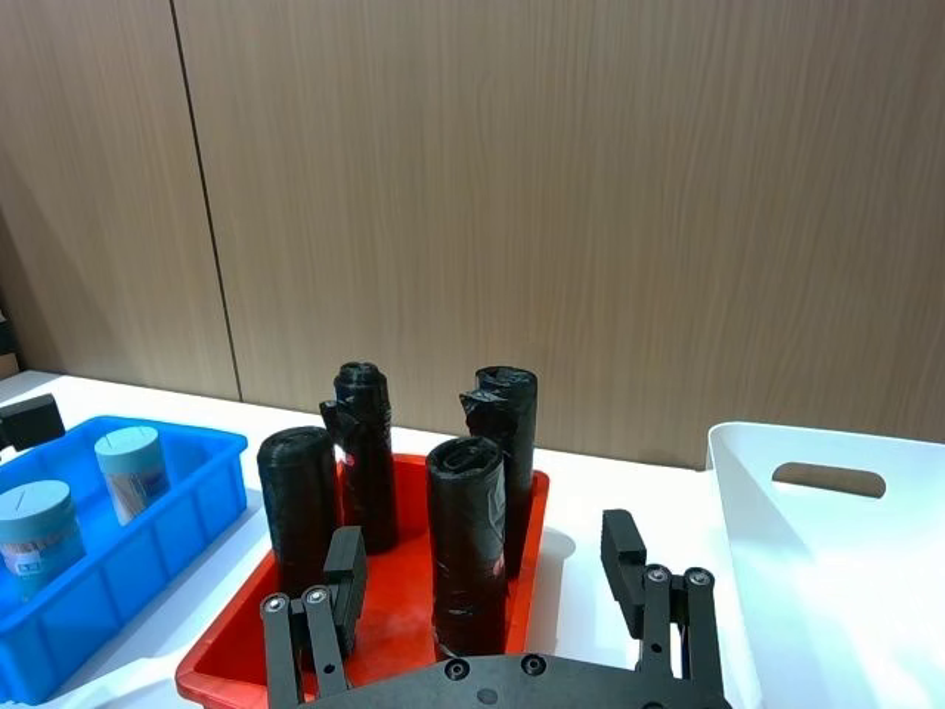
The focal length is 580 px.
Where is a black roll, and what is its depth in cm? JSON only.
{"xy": [464, 466], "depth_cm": 31.9}
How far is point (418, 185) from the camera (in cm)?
58.8
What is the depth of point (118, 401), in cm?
77.2
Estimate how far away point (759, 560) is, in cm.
47.1
